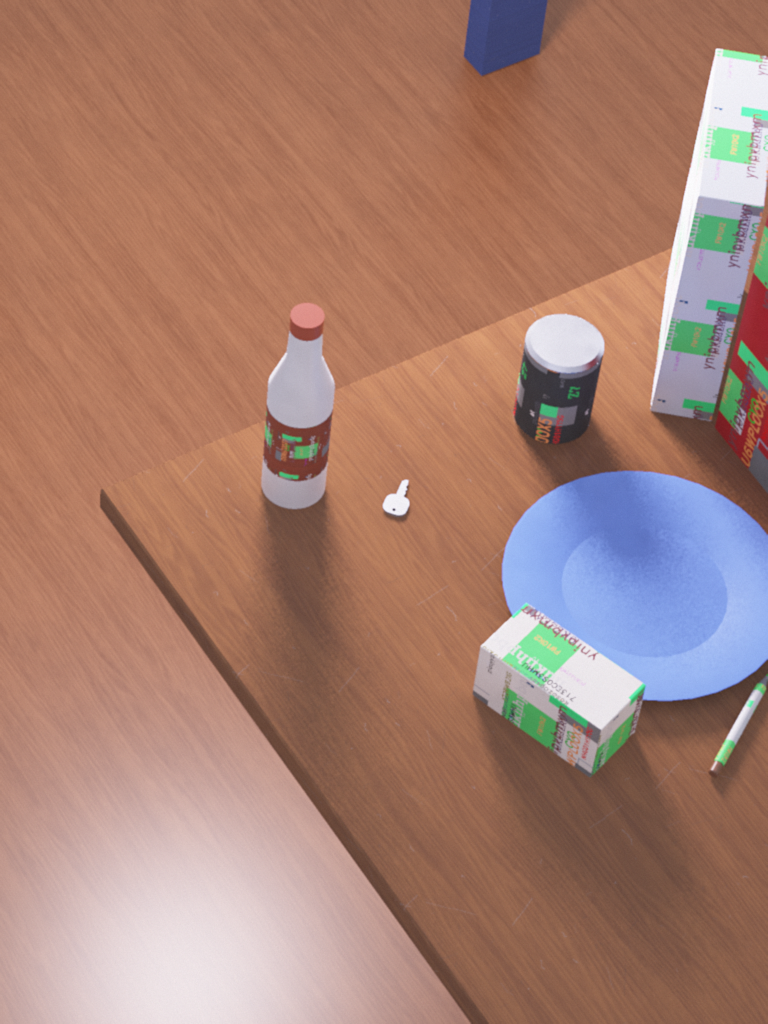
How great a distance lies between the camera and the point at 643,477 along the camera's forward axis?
2.809 m

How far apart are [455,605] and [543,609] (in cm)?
8.0

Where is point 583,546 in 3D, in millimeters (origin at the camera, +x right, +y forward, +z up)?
(185, 2765, -32)

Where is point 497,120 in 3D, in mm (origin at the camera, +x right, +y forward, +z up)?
(170, 4466, 586)

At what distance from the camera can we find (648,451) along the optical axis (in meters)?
2.850

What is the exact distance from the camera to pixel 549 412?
280.7 centimetres

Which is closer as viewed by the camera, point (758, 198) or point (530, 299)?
point (758, 198)

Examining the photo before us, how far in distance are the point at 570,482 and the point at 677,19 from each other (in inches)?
79.01

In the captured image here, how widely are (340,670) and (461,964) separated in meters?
0.314

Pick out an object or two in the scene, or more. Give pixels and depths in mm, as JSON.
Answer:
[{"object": "box", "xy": [714, 237], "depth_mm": 2693}, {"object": "plate", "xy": [647, 578], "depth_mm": 2746}]

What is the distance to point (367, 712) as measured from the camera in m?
2.631

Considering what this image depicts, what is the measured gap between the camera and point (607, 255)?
430.4cm

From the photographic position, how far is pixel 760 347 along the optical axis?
2.744 metres

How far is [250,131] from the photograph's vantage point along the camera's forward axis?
14.467 feet

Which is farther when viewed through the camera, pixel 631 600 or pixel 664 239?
pixel 664 239

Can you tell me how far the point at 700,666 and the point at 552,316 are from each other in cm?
36.7

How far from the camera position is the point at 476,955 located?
2.483 m

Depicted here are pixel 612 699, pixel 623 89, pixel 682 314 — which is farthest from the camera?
pixel 623 89
